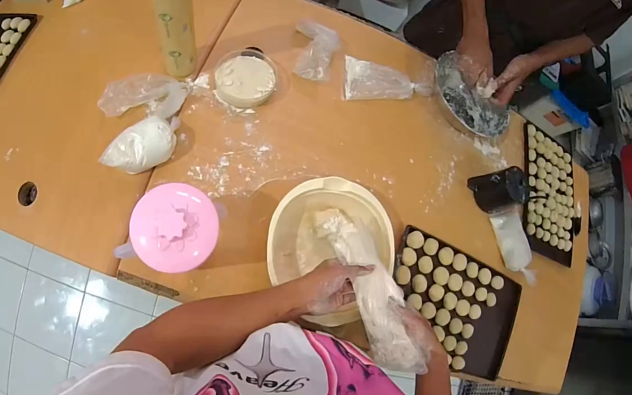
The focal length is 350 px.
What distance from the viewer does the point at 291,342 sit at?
0.37 meters

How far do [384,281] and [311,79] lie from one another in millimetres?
428

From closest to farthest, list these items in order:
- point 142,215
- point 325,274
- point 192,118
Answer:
point 142,215 < point 325,274 < point 192,118

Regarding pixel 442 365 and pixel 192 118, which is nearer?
pixel 442 365

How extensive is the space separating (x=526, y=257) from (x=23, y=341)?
1734 mm

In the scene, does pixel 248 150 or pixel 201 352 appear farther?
pixel 248 150

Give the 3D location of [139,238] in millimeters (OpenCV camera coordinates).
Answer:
(-225, 48, 402)

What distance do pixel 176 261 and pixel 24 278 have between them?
1153 mm

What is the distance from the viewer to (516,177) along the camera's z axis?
0.63 m

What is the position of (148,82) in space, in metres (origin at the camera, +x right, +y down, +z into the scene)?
(-0.309, -0.230, 0.582)

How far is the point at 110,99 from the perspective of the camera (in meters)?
0.55

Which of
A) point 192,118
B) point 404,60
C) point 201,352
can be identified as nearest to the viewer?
point 201,352

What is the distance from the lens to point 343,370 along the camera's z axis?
1.129ft

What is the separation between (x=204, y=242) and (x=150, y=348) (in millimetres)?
160

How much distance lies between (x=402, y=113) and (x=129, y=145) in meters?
0.56

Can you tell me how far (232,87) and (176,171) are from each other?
18.6 centimetres

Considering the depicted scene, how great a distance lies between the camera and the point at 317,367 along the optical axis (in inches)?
13.61

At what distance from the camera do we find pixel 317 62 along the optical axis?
2.232 feet

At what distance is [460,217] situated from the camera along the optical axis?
0.71 m

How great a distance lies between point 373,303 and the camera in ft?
1.62

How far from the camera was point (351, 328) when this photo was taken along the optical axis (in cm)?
59.9

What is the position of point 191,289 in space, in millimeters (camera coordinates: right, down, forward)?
(-209, 153, 545)

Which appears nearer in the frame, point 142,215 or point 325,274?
point 142,215
